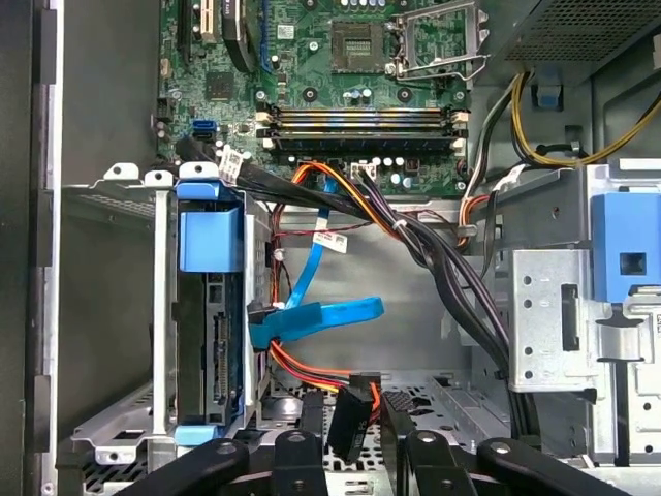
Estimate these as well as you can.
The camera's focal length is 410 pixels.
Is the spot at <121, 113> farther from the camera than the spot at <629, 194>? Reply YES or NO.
YES

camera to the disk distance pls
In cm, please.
18.4

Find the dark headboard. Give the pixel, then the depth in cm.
can't see any dark headboard

